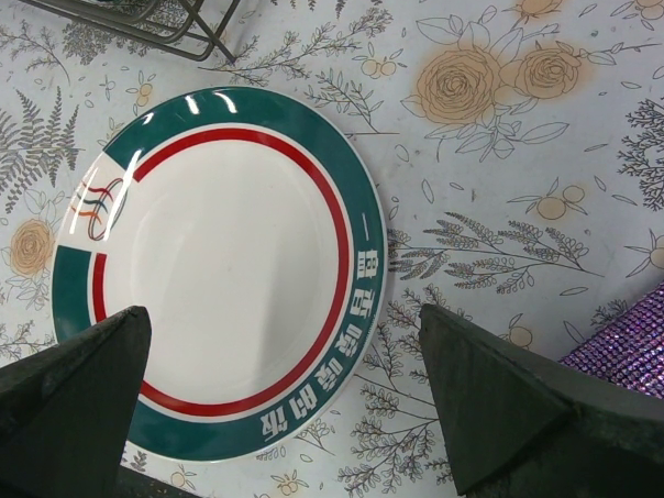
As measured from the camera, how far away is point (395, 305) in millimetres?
236

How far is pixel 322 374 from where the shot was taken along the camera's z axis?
221 mm

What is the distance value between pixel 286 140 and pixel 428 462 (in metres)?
0.173

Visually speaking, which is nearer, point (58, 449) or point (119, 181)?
point (58, 449)

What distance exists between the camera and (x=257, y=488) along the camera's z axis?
0.776 ft

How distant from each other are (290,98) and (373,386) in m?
0.151

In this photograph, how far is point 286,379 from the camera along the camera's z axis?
0.233 m

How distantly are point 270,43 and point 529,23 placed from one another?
14.1cm

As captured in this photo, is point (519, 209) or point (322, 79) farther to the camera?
point (322, 79)

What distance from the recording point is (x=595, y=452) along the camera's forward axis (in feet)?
0.222

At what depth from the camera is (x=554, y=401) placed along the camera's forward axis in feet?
0.255

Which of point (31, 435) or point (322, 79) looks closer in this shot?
point (31, 435)

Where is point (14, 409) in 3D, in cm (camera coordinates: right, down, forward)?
(-5.2, 2.6, 7.2)

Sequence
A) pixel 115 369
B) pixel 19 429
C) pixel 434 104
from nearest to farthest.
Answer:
pixel 19 429 < pixel 115 369 < pixel 434 104

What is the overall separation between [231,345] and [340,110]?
142 millimetres

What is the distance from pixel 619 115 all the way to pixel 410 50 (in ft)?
0.343

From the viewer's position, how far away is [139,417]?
0.244 meters

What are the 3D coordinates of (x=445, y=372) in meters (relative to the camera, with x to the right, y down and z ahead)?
(0.030, 0.033, 0.128)

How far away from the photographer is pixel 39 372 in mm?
85

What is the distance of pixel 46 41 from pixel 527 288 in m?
0.374

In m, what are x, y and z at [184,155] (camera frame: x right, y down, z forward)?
(-0.088, -0.056, 0.277)

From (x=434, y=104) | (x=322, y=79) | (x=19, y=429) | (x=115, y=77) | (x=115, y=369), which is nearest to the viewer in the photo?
(x=19, y=429)

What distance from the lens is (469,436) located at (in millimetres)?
111
